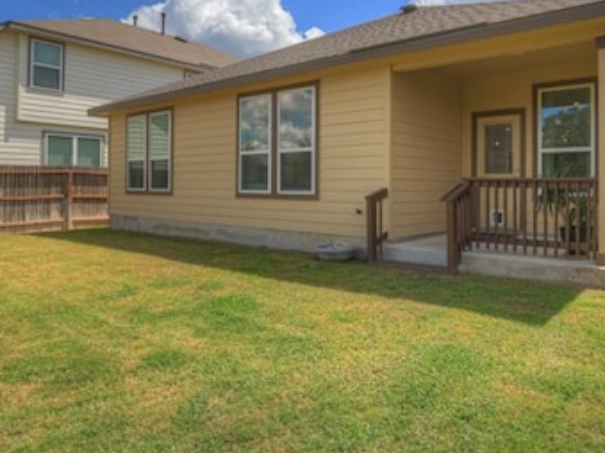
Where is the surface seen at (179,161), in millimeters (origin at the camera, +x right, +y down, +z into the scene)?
(-2582, -1452, 10539)

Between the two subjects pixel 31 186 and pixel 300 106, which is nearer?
pixel 300 106

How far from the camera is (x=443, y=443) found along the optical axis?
230cm

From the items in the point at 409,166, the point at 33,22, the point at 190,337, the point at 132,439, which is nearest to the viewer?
the point at 132,439

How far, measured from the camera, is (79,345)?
3.92 meters

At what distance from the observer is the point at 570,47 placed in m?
5.53

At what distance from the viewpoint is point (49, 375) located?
11.1ft

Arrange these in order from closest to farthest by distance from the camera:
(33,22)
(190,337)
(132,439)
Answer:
1. (132,439)
2. (190,337)
3. (33,22)

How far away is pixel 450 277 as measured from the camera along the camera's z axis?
5.58 meters

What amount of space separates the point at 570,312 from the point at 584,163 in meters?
3.28

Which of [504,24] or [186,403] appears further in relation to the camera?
[504,24]

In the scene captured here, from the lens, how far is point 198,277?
6.25m

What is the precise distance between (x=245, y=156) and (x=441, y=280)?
473 cm

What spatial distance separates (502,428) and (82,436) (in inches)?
80.8

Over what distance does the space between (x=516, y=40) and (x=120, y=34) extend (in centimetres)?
1554

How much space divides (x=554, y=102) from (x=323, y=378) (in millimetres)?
5880

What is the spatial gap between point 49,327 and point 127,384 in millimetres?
1630

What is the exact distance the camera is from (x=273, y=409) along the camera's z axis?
2715 mm

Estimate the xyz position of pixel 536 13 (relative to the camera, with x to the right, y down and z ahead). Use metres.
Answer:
(2.73, -2.49, 5.05)

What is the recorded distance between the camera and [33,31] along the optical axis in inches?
545

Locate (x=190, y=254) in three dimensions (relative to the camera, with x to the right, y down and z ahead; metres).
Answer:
(-1.77, 0.40, 8.12)

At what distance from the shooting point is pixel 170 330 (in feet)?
13.6

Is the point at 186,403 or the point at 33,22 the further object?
the point at 33,22
